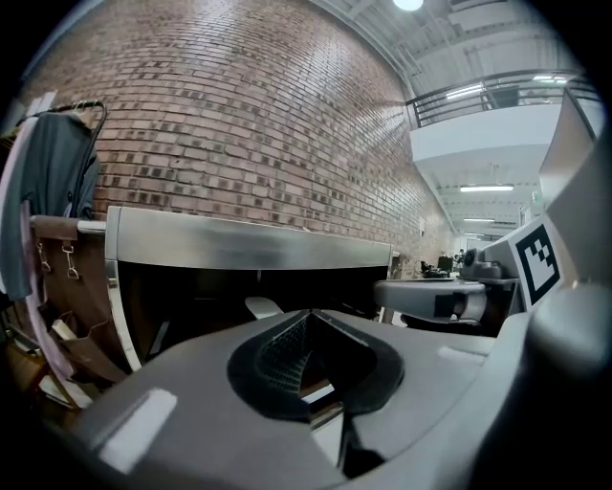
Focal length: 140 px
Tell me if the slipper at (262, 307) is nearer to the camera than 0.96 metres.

yep

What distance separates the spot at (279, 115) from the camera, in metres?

Roughly 0.72 metres.

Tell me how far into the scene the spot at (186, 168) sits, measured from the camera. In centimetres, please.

52 centimetres, roughly.

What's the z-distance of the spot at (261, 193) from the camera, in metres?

0.73 metres or so.

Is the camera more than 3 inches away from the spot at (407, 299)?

yep

